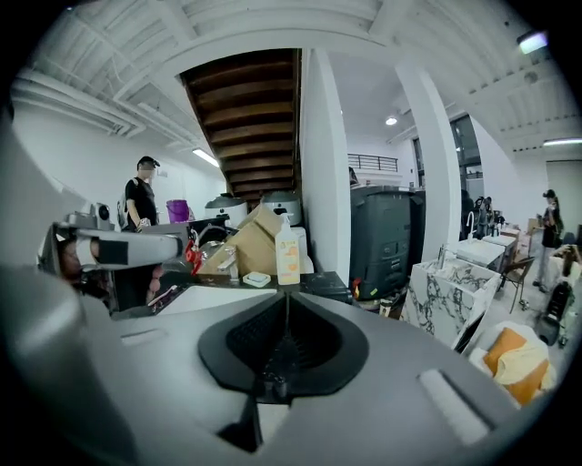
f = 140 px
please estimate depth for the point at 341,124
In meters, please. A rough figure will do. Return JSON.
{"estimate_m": 0.77}

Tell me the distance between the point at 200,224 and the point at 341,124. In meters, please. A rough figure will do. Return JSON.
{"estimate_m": 1.23}

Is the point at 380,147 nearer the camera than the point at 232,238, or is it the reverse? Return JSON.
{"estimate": "point at 232,238"}

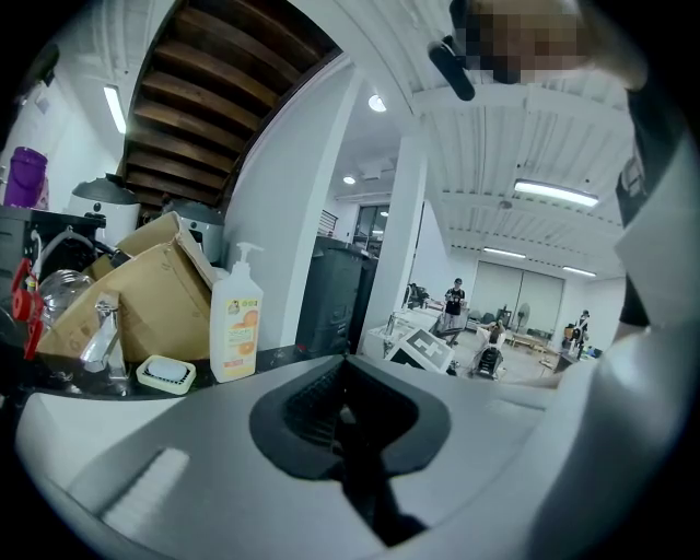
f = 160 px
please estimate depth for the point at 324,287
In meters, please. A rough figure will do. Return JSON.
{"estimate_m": 1.03}

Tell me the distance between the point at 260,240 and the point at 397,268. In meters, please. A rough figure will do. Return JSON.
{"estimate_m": 1.06}

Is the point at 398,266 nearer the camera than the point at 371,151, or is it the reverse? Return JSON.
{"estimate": "point at 398,266"}

